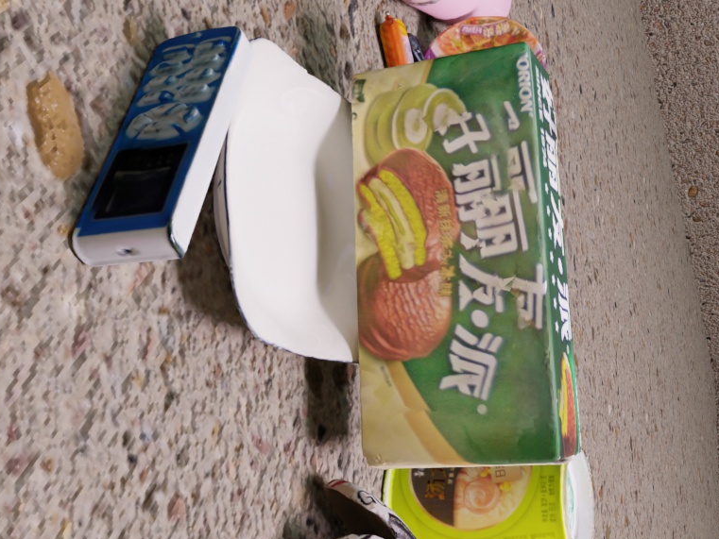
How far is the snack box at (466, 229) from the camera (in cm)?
51.3
